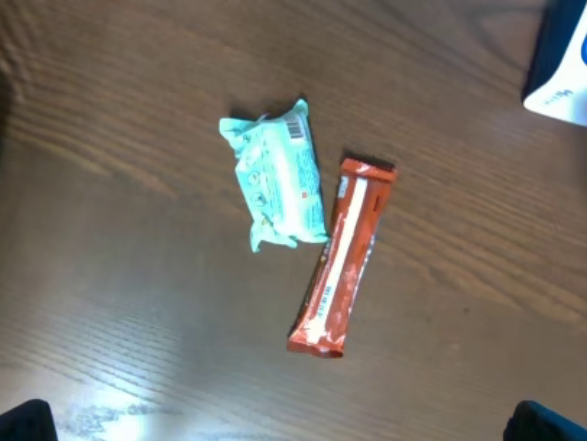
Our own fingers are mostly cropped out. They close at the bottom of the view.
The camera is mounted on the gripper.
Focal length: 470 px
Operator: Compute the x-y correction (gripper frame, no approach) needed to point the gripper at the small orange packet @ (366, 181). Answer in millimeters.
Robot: 79 millimeters to the right, then 49 millimeters down
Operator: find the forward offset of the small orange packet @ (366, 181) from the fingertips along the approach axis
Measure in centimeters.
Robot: ~33.5 centimeters
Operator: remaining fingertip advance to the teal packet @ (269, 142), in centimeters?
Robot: ~31.8 centimeters
